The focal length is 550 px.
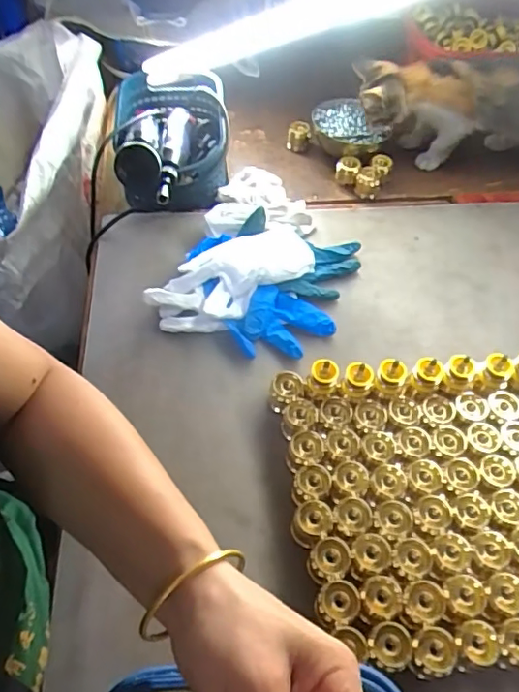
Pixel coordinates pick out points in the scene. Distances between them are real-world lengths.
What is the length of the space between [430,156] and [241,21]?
0.35 meters

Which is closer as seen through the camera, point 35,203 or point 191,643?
point 191,643

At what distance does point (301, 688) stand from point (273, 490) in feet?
0.85

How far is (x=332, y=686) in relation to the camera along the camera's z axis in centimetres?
23.2

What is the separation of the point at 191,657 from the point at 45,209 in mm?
530

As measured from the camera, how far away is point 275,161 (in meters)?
0.78

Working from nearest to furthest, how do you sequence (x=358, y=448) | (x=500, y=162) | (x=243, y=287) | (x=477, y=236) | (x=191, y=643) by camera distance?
1. (x=191, y=643)
2. (x=358, y=448)
3. (x=243, y=287)
4. (x=477, y=236)
5. (x=500, y=162)

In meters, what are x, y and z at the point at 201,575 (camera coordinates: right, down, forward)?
(-0.028, 0.110, 0.267)

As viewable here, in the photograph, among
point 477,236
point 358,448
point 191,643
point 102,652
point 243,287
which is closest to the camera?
point 191,643

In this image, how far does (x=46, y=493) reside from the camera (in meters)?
0.35

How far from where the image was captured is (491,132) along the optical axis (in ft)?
2.40

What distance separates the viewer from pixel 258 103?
89.7cm

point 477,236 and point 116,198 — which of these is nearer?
point 477,236

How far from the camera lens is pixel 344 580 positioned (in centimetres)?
42.1

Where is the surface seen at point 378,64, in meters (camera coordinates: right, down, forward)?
(0.150, -0.356, 0.701)

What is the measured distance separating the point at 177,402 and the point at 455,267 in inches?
14.15

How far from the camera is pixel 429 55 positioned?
0.72m

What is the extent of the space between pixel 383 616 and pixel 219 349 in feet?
0.93

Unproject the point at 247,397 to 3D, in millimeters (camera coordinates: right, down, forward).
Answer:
(-12, 50, 534)

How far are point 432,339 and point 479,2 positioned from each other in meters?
0.59

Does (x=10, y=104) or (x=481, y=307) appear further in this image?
(x=10, y=104)

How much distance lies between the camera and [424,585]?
0.42 metres

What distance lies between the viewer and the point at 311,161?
0.77 m
